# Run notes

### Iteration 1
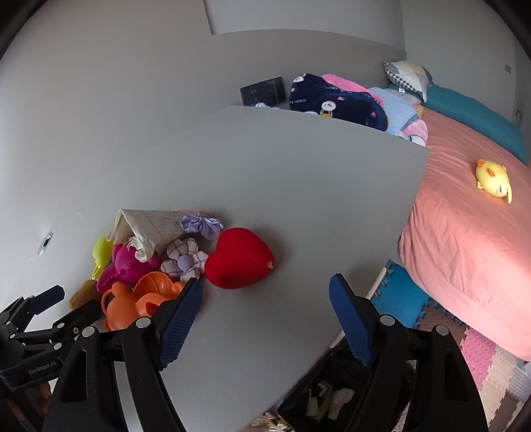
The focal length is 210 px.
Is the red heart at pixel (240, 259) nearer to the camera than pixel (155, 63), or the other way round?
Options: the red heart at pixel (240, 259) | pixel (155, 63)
the red heart at pixel (240, 259)


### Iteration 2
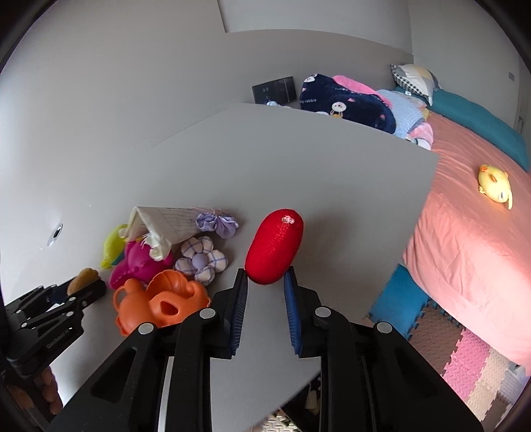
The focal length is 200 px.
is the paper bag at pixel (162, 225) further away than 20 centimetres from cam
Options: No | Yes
No

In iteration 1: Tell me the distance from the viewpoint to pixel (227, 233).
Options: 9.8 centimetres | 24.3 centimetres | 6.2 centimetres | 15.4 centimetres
15.4 centimetres

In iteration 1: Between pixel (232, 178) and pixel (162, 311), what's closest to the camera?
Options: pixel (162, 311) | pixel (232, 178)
pixel (162, 311)

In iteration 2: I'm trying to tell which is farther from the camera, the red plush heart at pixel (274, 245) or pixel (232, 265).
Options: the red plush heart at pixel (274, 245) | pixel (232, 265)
pixel (232, 265)

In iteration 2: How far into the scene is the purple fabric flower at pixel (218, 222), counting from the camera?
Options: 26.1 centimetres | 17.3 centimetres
17.3 centimetres

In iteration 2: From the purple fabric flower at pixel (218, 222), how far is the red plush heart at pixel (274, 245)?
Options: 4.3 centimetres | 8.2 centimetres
8.2 centimetres

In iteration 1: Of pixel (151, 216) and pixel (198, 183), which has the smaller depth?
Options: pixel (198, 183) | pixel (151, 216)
pixel (151, 216)

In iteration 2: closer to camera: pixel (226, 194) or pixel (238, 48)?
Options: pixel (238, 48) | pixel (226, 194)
pixel (226, 194)

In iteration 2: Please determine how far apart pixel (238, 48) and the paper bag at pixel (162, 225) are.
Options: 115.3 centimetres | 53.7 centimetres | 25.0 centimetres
53.7 centimetres

